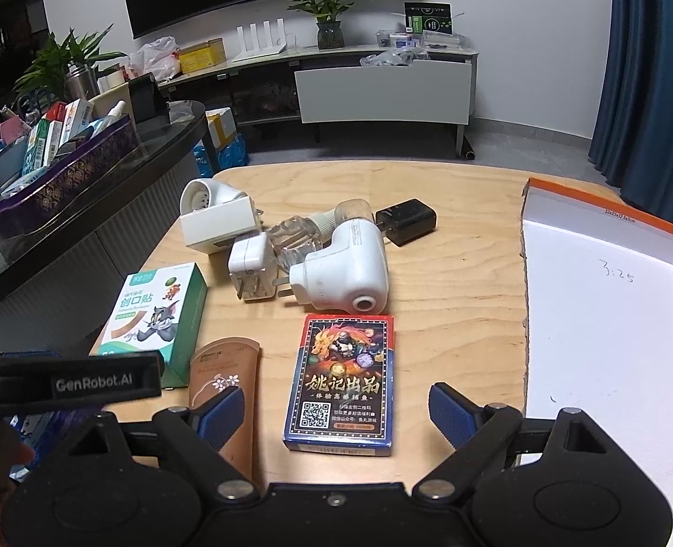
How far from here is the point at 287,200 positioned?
1.262 feet

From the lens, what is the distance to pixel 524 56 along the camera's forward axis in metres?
1.20

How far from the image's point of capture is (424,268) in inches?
11.10

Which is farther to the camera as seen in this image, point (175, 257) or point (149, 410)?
point (175, 257)

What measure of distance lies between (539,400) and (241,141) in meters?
1.41

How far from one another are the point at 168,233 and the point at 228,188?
0.10 meters

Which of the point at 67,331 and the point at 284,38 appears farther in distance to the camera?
the point at 284,38

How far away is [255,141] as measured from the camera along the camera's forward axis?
5.070ft

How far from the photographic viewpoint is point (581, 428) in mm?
70

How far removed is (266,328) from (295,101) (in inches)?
50.80

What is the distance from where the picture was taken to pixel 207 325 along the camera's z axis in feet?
0.85

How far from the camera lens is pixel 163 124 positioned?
55.9 centimetres

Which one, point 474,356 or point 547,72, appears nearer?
point 474,356

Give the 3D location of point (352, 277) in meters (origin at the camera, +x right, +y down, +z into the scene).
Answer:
(0.010, 0.003, 0.220)

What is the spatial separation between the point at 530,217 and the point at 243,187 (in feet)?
1.13

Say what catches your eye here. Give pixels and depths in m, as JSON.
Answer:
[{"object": "brown tube", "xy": [227, 376], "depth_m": 0.199}, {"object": "black charger", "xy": [407, 221], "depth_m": 0.300}, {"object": "card pack", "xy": [341, 379], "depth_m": 0.192}, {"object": "white adapter", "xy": [251, 267], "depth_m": 0.245}, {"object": "green-and-white bandage box", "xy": [156, 306], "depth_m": 0.233}, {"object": "wooden table", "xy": [463, 278], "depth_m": 0.269}]

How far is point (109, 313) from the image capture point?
1.568 ft

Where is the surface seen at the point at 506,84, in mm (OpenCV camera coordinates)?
(804, -932, 1334)
